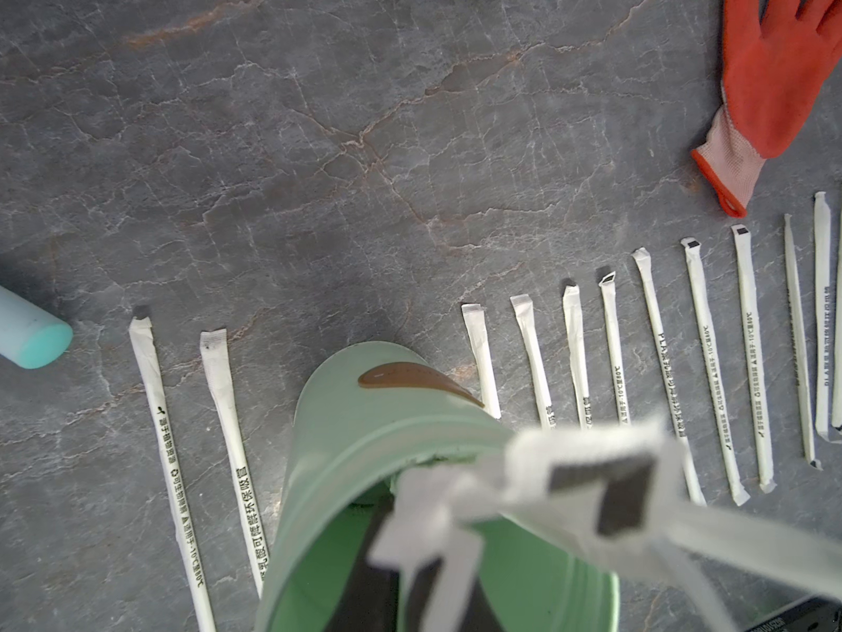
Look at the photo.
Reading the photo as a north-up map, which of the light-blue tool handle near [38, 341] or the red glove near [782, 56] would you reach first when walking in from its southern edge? the light-blue tool handle
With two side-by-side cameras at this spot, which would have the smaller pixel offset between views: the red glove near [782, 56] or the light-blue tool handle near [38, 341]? the red glove
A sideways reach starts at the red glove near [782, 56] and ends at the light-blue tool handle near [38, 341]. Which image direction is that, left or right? left
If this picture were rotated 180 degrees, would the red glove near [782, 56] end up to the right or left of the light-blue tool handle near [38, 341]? left
